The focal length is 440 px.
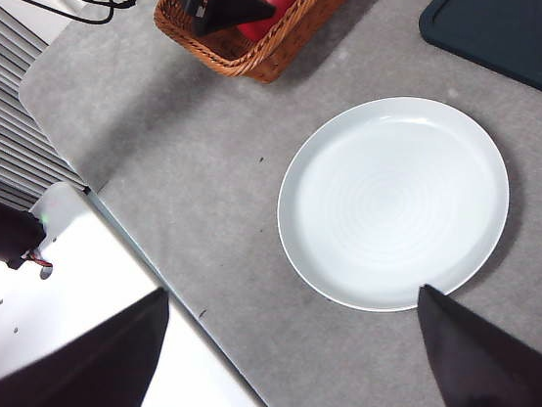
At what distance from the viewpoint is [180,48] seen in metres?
0.57

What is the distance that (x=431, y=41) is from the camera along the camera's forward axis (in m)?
0.40

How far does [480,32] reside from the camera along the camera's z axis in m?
0.38

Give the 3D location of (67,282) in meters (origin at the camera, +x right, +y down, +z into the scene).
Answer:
(-0.219, 0.085, 0.494)

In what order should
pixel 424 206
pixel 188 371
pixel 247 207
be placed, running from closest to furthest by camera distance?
pixel 424 206 < pixel 188 371 < pixel 247 207

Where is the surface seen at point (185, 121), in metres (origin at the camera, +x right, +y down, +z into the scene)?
(-0.099, -0.095, 0.516)

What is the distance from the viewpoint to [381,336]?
329 millimetres

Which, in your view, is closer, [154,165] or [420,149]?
[420,149]

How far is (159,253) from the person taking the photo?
0.46 meters

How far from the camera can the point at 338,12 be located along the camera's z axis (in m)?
0.47

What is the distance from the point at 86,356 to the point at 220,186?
0.37 metres

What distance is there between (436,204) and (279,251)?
0.461 feet

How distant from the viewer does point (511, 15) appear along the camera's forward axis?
1.231 feet

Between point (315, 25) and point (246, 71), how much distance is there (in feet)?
0.35

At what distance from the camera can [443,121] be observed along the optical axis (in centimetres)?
36.0

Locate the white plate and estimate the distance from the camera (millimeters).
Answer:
(393, 202), 361 millimeters

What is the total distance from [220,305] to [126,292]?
113mm
